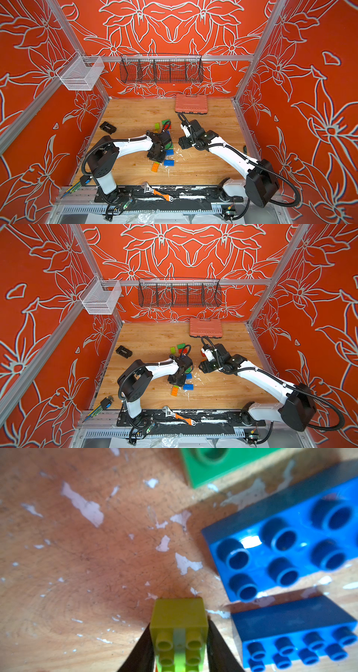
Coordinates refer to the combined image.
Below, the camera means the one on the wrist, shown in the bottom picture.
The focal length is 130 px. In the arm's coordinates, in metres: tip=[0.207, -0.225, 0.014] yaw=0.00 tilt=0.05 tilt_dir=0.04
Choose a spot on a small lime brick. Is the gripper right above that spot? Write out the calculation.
Small lime brick: pixel (178, 615)
Going straight down, the gripper lands at: (180, 628)
Error right in the image ≈ -0.002 m
Error up in the image ≈ 0.025 m
Image right, in the arm's axes = (cos(yaw), sin(yaw)) = (cos(0.00), sin(0.00)) = (1.000, 0.000)
Image up, in the arm's axes = (-sin(yaw), cos(yaw)) = (0.000, 1.000)
Move = error right × image right + error up × image up = -0.002 × (1.000, 0.000) + 0.025 × (0.000, 1.000) = (-0.002, 0.025) m
New position = tip + move = (0.207, -0.225) + (-0.002, 0.025) = (0.205, -0.200) m
Length of the move = √((-0.002)² + 0.025²) = 0.025 m
Lined up (within 0.02 m)? 0.025 ≥ 0.02, so no
